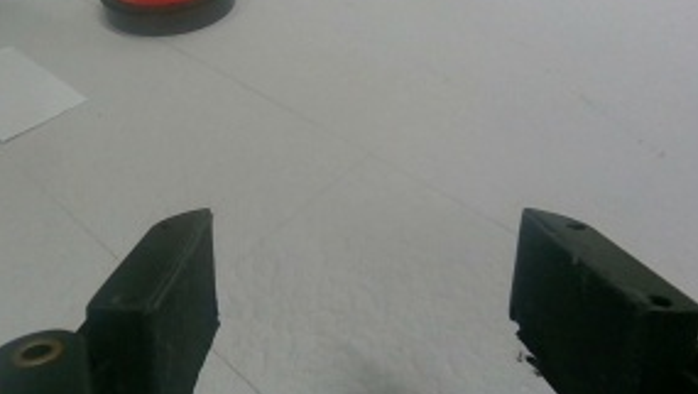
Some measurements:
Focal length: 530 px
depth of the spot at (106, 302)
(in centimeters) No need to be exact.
7 centimeters

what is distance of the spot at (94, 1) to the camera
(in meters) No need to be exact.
0.29 meters

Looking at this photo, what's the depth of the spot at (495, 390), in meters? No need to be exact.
0.14 meters

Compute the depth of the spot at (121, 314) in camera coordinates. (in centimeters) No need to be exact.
7 centimeters

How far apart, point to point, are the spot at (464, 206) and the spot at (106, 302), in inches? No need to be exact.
5 inches

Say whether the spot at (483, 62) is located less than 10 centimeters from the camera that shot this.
no

